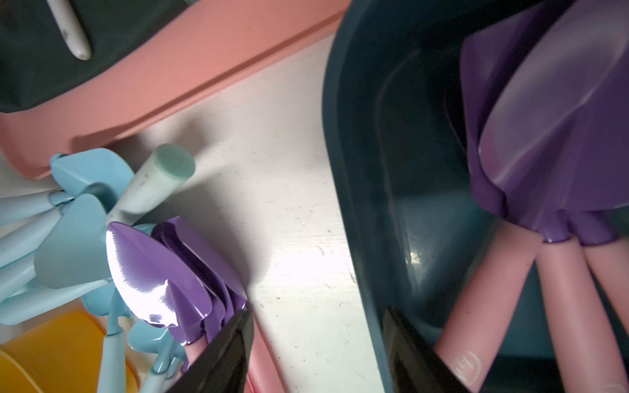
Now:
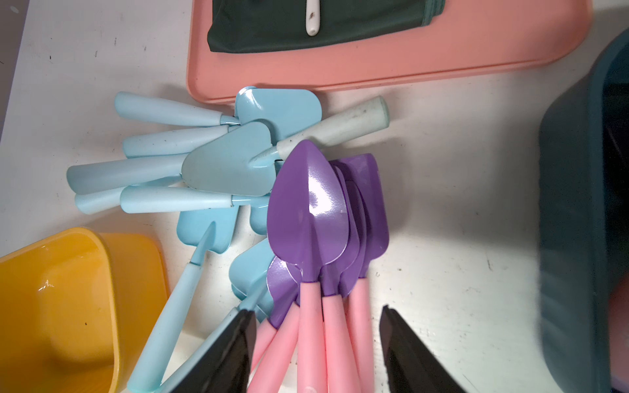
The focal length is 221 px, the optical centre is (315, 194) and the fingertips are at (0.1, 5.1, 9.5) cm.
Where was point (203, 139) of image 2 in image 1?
[43, 231]
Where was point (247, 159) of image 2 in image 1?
[98, 232]
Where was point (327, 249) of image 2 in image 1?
[197, 306]
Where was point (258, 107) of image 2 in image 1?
[77, 177]
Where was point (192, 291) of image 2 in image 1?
[122, 358]
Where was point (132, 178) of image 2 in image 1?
[1, 294]
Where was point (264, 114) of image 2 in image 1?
[87, 180]
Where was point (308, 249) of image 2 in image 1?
[178, 314]
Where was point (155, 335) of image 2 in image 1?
out of view
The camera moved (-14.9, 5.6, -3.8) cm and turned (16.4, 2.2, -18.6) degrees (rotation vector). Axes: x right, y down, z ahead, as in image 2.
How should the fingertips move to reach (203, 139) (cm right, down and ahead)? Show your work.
In image 1: (43, 231)
Lens distortion: small
Without the rotation = (43, 231) rotated by (-16.4, -2.2, 18.6) degrees = (3, 201)
Disparity in x = 3 − 203 = -200 px
Pixels from centre = 3 − 315 = -312 px
Depth = (focal length × move right − pixels from centre × move ahead) ÷ disparity = (221 × (-14.9) − (-312) × (-3.8)) ÷ (-200) = (-3292.9 − 1185.6) ÷ (-200) = -4478.5 ÷ (-200) = 22.4 cm
Right of the camera ≈ -11.3 cm
Down from the camera ≈ -5.2 cm
Offset = (right, down, depth) − fingertips = (-11.3, -5.2, 22.4) − (0.1, 5.1, 9.5) = (-11.4, -10.3, 12.9) cm
Between the fingers? no
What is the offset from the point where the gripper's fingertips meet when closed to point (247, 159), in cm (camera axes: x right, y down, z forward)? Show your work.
In image 1: (98, 232)
Lens distortion: small
Without the rotation = (98, 232) rotated by (-16.4, -2.2, 18.6) degrees = (58, 221)
Disparity in x = 58 − 247 = -189 px
Pixels from centre = 58 − 315 = -257 px
Depth = (focal length × move right − pixels from centre × move ahead) ÷ disparity = (221 × (-14.9) − (-257) × (-3.8)) ÷ (-189) = (-3292.9 − 976.6) ÷ (-189) = -4269.5 ÷ (-189) = 22.6 cm
Right of the camera ≈ -6.9 cm
Down from the camera ≈ -3.3 cm
Offset = (right, down, depth) − fingertips = (-6.9, -3.3, 22.6) − (0.1, 5.1, 9.5) = (-7.0, -8.4, 13.1) cm
Between the fingers? no
